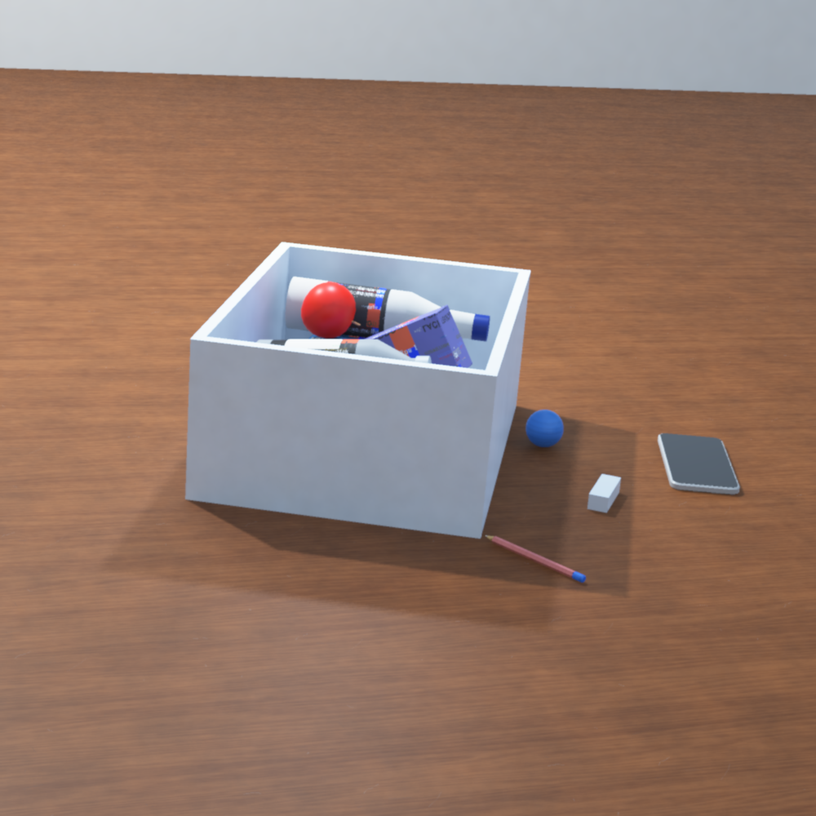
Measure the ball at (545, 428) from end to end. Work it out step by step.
True size ≈ 4.2 cm
Edges: (525, 428), (563, 428)
Size in pixels = 563 − 525 = 38 px
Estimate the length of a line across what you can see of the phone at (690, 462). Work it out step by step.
True size ≈ 7.7 cm
Edges: (663, 460), (731, 466)
Size in pixels = √((731 − 663)² + (466 − 460)²) = 68 px
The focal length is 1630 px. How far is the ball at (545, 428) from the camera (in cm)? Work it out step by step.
Distance = focal length × true size ÷ size in pixels = 1630 × 4.2 ÷ 38 = 180.2 cm
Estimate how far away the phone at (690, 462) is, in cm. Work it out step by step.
Distance = focal length × true size ÷ size in pixels = 1630 × 7.7 ÷ 68 = 184.6 cm
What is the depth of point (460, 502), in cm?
159.4
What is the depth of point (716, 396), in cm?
206.5
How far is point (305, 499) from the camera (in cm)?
161.8
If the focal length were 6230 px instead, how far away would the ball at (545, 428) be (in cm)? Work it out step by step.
Distance = focal length × true size ÷ size in pixels = 6230 × 4.2 ÷ 38 = 688.6 cm
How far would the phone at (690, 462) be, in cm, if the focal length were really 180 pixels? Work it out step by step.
Distance = focal length × true size ÷ size in pixels = 180 × 7.7 ÷ 68 = 20.4 cm
